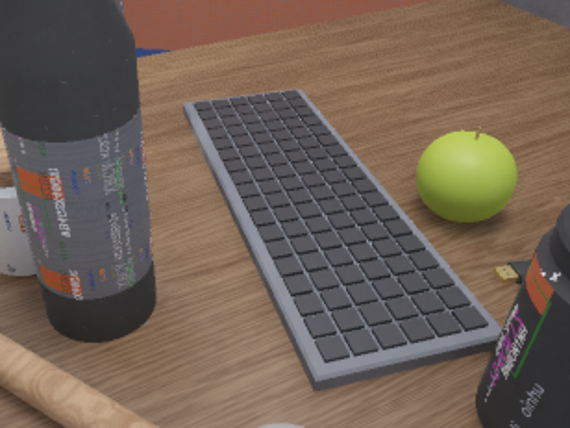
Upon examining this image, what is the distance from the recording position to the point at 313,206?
0.488 m

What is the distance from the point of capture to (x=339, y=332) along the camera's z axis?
1.279 ft

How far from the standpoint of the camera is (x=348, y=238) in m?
0.460

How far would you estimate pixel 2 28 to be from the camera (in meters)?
0.269

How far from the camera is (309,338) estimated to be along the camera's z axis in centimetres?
38.4

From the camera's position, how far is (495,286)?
0.456m

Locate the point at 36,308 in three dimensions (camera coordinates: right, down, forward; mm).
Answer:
(-171, 65, 402)

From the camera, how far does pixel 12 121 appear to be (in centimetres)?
29.0

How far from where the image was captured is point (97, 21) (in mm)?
278
